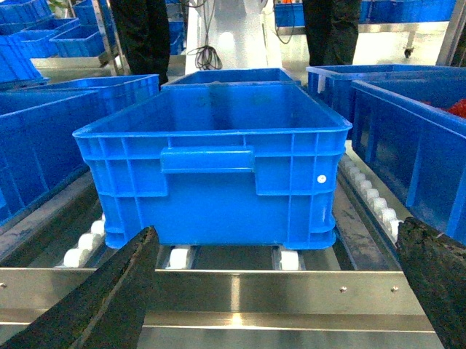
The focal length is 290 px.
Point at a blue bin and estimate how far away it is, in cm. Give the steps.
Location: (222, 163)
Opposite edges: (88, 164), (336, 166)
Size in pixels = √((336 - 88)² + (166 - 164)²) = 248 px
Real size ≈ 29.0 cm
Depth = focal length × real size / size in pixels = 290 × 29.0 / 248 = 33.9 cm
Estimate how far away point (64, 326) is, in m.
0.062
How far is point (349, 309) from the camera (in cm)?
32.2
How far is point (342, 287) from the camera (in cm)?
32.1
